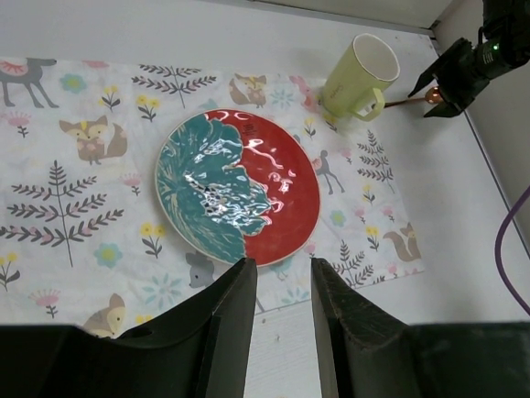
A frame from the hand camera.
I'm about to grab the mug located at <362, 77>. How wide is it in centimetres? Answer in JSON.
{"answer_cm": 8.5}
What distance is the mug located at <362, 77> from the camera at in centimetres? Answer in JSON.
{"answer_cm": 50.2}
